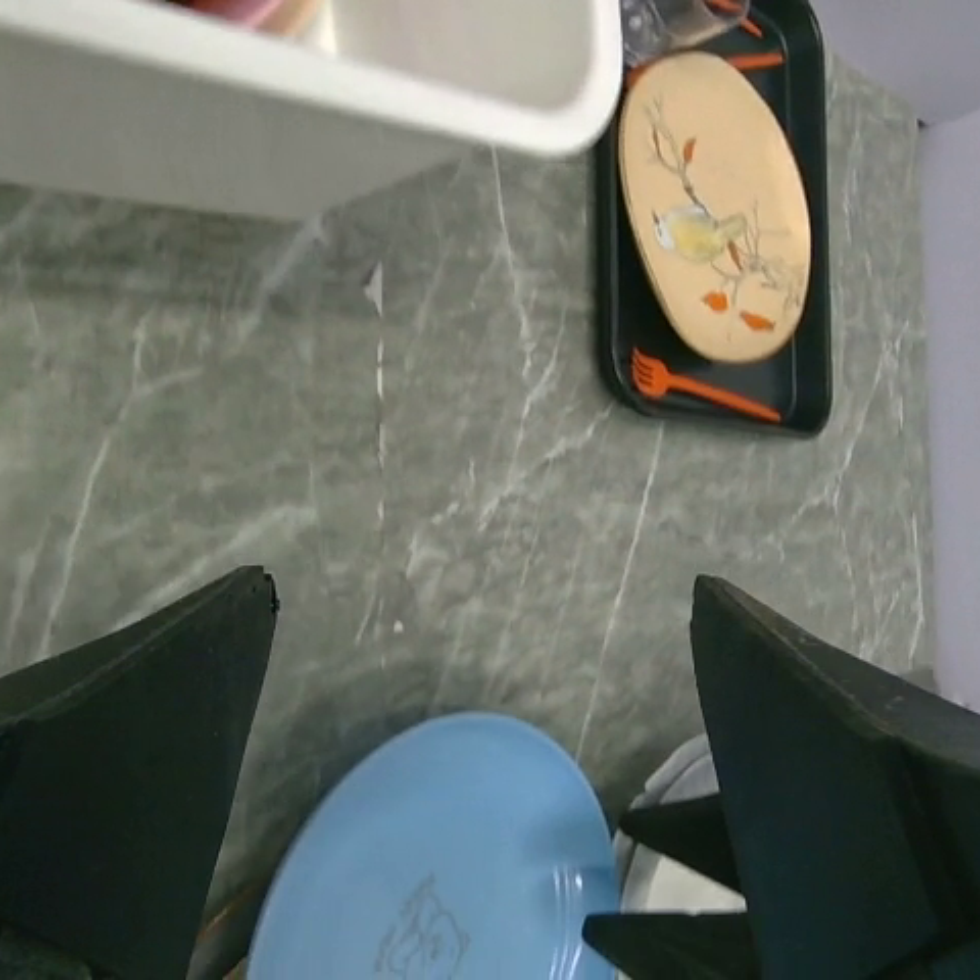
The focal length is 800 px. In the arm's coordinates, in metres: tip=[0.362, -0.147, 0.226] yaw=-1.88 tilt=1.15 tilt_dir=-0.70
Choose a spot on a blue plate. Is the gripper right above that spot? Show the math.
Blue plate: pixel (446, 878)
Spot straight below the gripper: (150, 586)
Gap right in the picture ≈ 0.126 m
Gap up in the picture ≈ -0.129 m
Picture right, in the arm's axes = (cos(yaw), sin(yaw)) = (cos(-1.88), sin(-1.88)) = (-0.304, -0.953)
Picture up, in the arm's axes = (-sin(yaw), cos(yaw)) = (0.953, -0.304)
Move = gap right · picture right + gap up · picture up = 0.126 · (-0.304, -0.953) + (-0.129) · (0.953, -0.304) = (-0.161, -0.081) m
Goal = tip + move = (0.362, -0.147) + (-0.161, -0.081) = (0.201, -0.228) m
Length of the move = √((-0.161)² + (-0.081)²) = 0.180 m
Lined up (within 0.02 m)? 0.180 ≥ 0.02, so no
